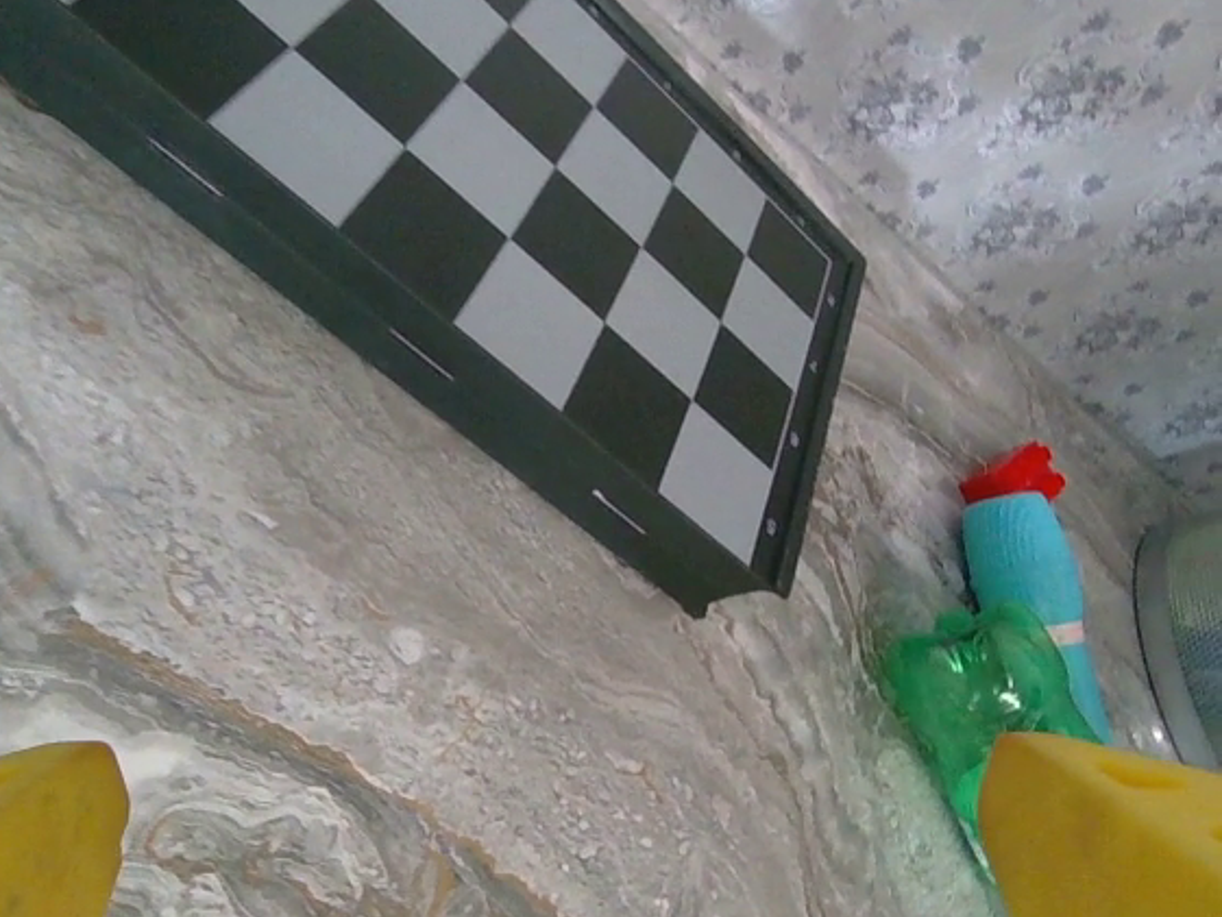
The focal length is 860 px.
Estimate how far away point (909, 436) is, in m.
0.428
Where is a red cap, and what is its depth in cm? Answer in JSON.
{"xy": [1027, 469], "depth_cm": 44.0}
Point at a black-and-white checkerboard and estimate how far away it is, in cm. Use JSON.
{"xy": [430, 92], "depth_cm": 25.9}
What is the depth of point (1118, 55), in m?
0.417
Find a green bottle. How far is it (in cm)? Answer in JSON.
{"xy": [976, 680], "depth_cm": 31.6}
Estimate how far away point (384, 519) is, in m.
0.250
